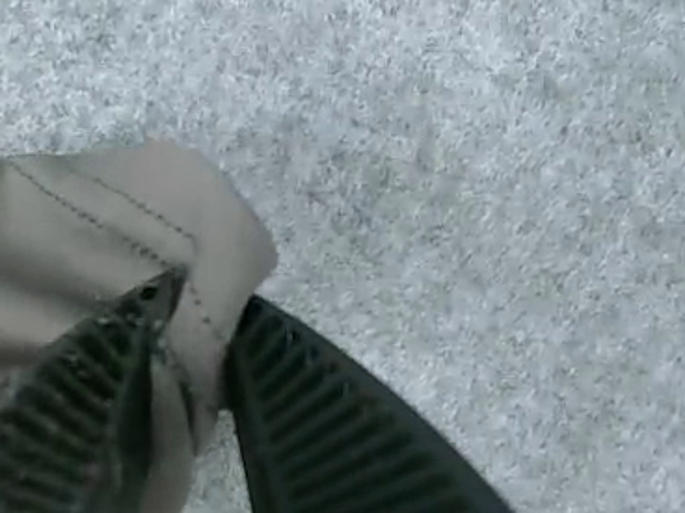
[request] Compute the depth of point (468, 486) in camera coordinates.
[reply] Approximately 95 millimetres.
[request] Next: depth of point (99, 231) minus depth of point (419, 495).
[reply] Approximately 70 millimetres.
[request] Compute the depth of the shirt near (41, 231) in camera coordinates.
[reply] Approximately 165 millimetres.
[request] What's the distance from my viewpoint to point (609, 212)?
[reply] Approximately 244 millimetres.
